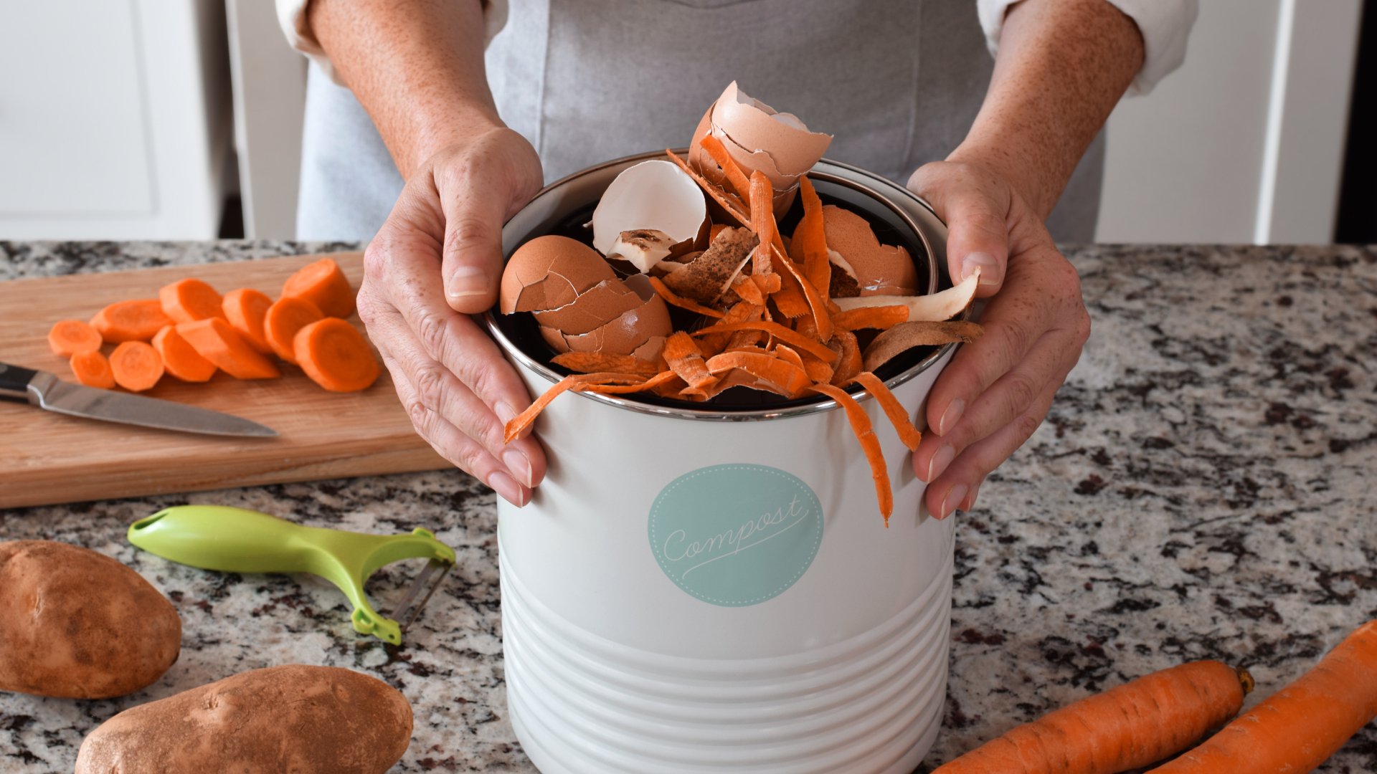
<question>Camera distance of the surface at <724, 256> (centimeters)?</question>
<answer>The surface at <724, 256> sits about 60.4 centimeters away.</answer>
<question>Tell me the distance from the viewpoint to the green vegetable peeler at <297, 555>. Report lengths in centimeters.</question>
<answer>It's roughly 78.5 centimeters from the lens.</answer>
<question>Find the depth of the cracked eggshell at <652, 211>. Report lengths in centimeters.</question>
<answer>Estimated at 63.1 centimeters.</answer>
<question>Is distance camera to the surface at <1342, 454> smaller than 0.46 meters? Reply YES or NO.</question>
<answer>NO</answer>
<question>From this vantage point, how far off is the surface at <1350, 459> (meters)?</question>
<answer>About 0.881 meters.</answer>
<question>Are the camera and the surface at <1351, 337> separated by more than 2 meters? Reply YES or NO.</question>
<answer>NO</answer>
